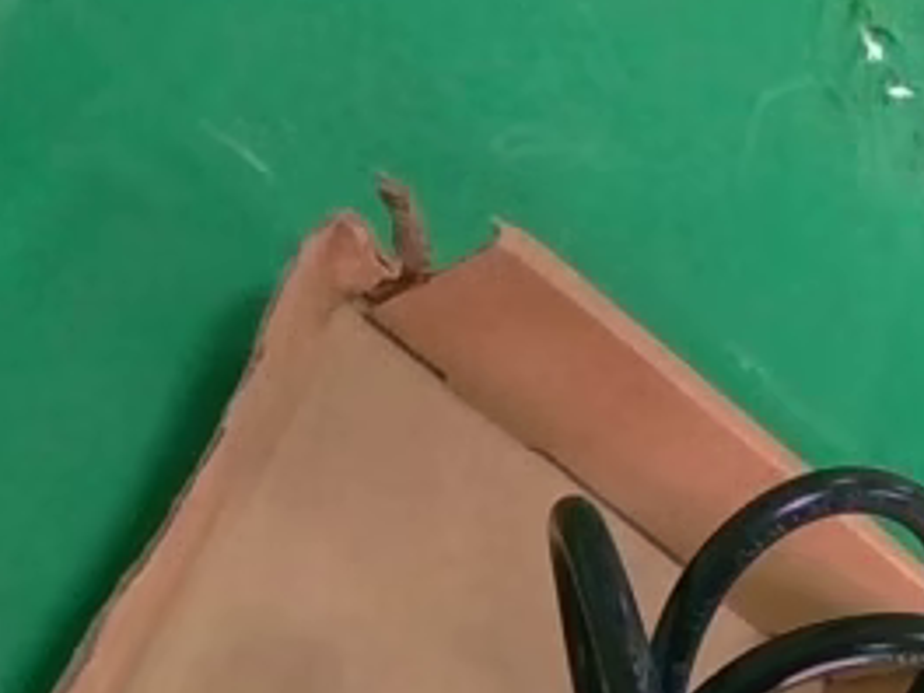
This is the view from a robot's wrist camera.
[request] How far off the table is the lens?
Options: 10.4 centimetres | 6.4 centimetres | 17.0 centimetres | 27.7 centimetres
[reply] 27.7 centimetres
